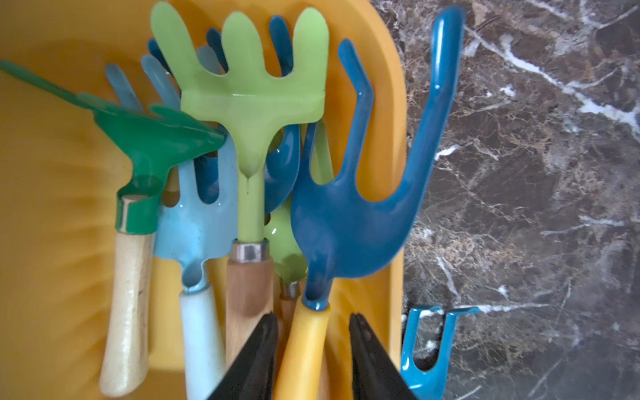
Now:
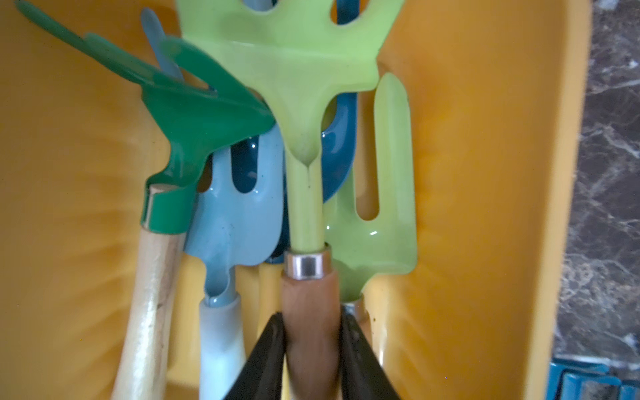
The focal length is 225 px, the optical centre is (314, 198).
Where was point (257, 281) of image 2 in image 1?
[222, 273]
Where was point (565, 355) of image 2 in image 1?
[460, 306]
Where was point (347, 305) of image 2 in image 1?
[292, 283]
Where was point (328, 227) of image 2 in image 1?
[276, 226]
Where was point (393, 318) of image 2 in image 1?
[332, 292]
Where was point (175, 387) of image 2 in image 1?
[155, 372]
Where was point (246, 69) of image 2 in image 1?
[200, 113]
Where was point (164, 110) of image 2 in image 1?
[135, 143]
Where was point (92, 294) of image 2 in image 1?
[78, 297]
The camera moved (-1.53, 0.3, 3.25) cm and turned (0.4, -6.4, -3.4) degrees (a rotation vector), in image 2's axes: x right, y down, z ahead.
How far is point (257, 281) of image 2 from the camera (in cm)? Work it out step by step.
Match in image 1: (222, 273)
Lens distortion: small
Without the rotation = (222, 273) rotated by (-0.4, 6.4, 3.4) degrees = (246, 267)
Shift in y = 267 - 281 = -14 px
Pixels from centre = 267 - 198 = 69 px
Depth = (focal length * move down - pixels from centre * move ahead) / shift = (225 * 0.3 - 69 * 3.25) / (-14) = (67.5 - 224.25) / (-14) = -156.75 / (-14) = 11.2 cm
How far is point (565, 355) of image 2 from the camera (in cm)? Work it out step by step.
Match in image 1: (460, 306)
Lens distortion: small, but non-square pixels can throw off triangulation
Depth by eye ≈ 12.7 cm
